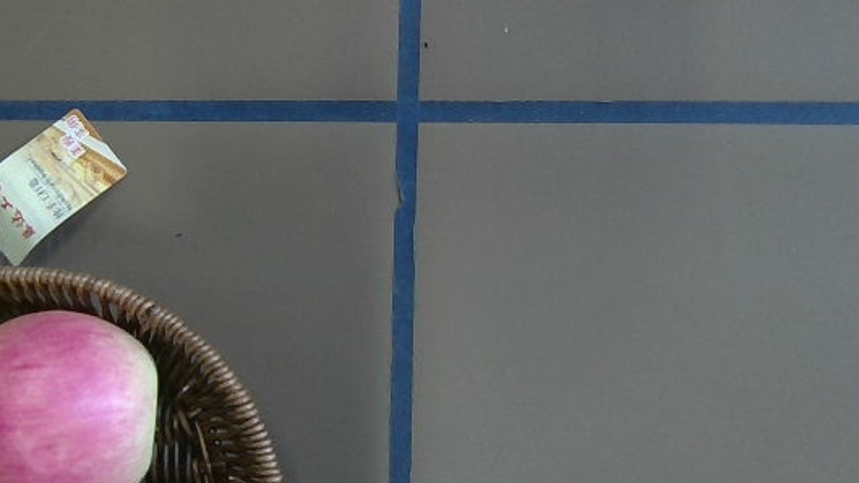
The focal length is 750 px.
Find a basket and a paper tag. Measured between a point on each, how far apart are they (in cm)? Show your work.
Basket: at (213, 446), depth ~ 35.0 cm
Paper tag: at (65, 166), depth ~ 36.4 cm
Gap across the image ~ 15.2 cm
Depth gap = 36.4 - 35.0 = 1.4 cm
Distance = sqrt(gap across the image**2 + depth gap**2) = sqrt(15.2**2 + 1.4**2) = 15.3 cm
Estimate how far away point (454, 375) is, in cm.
35.2
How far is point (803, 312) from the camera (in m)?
0.337
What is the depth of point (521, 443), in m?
0.349
